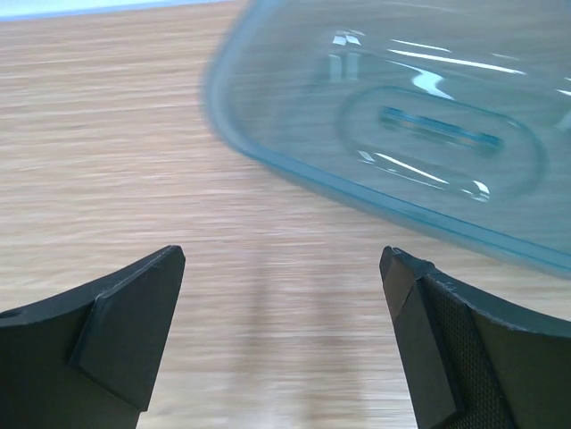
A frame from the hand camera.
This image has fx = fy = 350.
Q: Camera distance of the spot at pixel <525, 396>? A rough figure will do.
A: 0.06 m or so.
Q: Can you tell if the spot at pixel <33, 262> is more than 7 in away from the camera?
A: Yes.
